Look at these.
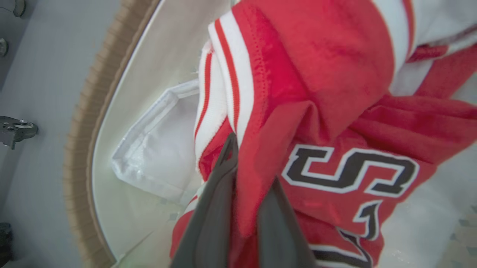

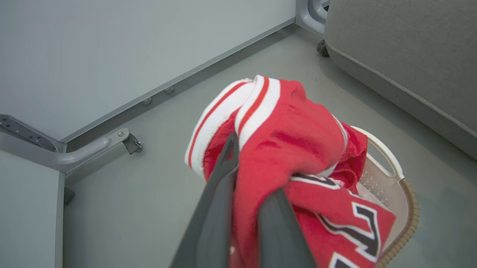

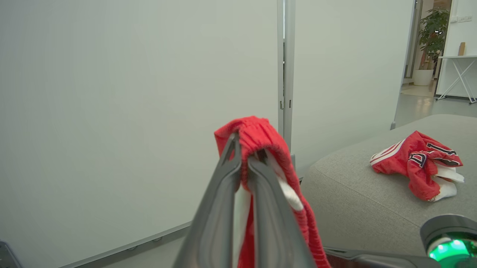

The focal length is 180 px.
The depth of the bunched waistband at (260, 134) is 8.7 centimetres.
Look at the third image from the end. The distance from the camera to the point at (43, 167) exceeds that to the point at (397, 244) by 19.6 centimetres.
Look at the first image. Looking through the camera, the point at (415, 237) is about 13.6 centimetres away.
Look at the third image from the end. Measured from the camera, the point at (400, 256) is 13.6 centimetres away.
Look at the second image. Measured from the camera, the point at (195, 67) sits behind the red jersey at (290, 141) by 52.2 centimetres.
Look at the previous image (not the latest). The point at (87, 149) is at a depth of 48.9 centimetres.
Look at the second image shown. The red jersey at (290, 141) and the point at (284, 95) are 3.4 centimetres apart.
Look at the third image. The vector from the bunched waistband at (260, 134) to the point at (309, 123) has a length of 85.1 centimetres.
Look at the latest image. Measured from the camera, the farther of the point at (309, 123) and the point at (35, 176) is the point at (309, 123).
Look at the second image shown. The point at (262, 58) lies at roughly 69.6 centimetres from the camera.
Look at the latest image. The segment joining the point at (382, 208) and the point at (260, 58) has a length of 57.0 centimetres.
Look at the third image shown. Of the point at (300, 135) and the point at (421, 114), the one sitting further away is the point at (421, 114).
